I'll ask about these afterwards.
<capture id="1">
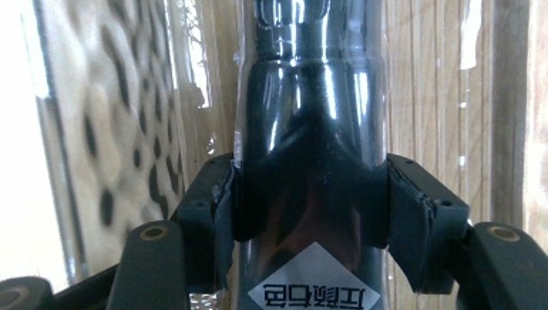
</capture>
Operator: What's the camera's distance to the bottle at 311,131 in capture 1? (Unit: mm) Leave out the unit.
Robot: 80
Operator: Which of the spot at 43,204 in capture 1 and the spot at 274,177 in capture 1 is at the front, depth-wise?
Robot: spot at 274,177 in capture 1
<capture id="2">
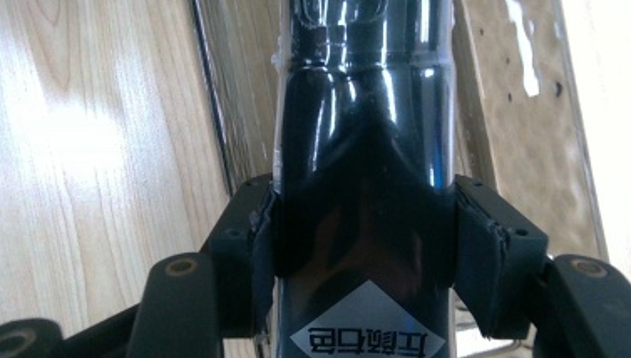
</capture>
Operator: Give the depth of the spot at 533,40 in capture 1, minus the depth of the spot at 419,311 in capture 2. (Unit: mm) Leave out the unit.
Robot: 40
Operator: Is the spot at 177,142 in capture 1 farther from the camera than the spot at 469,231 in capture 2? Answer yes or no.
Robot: yes
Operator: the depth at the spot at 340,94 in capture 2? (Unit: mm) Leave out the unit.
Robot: 81
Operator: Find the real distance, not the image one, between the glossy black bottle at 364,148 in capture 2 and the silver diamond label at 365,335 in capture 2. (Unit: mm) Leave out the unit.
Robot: 44
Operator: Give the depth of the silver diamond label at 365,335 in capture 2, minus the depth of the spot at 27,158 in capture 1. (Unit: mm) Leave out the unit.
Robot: -44
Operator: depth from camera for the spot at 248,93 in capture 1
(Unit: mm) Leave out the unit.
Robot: 85
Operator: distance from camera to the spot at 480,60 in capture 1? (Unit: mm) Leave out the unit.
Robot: 126
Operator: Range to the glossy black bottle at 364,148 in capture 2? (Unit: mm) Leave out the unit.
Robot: 81
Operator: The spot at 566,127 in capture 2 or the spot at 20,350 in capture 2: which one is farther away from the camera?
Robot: spot at 566,127 in capture 2
